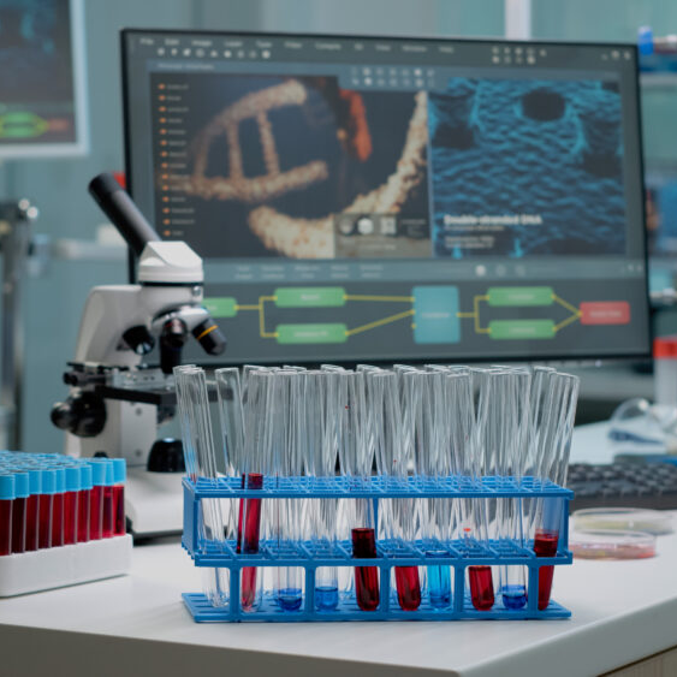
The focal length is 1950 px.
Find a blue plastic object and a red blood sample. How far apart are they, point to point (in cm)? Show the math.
Blue plastic object: pixel (386, 548), depth ≈ 139.6 cm
Red blood sample: pixel (249, 536), depth ≈ 138.8 cm
Gap across the image ≈ 9.8 cm
Depth gap = 139.6 - 138.8 = 0.8 cm
Total distance = √(gap across the image² + depth gap²) = √(9.8² + 0.8²) = 9.8 cm
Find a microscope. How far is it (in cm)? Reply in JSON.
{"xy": [120, 375], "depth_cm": 174.1}
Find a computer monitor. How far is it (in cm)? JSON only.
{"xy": [396, 192], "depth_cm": 195.2}
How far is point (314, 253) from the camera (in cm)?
191.1
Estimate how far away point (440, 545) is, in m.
1.399
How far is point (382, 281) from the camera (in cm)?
193.4
